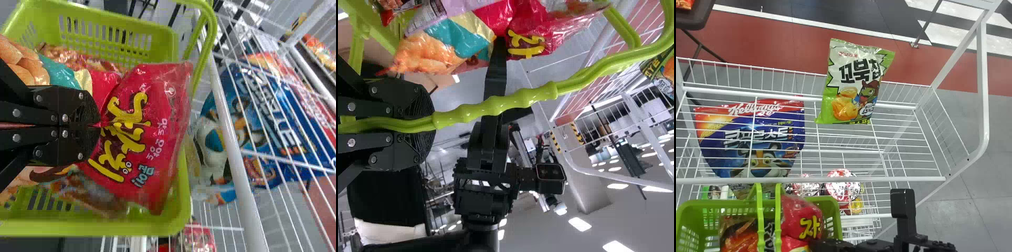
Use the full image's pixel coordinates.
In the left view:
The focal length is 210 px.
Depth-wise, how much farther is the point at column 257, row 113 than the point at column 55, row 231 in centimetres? 17.3
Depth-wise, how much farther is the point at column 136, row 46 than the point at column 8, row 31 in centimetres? 13.6
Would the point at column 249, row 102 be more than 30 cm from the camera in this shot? Yep.
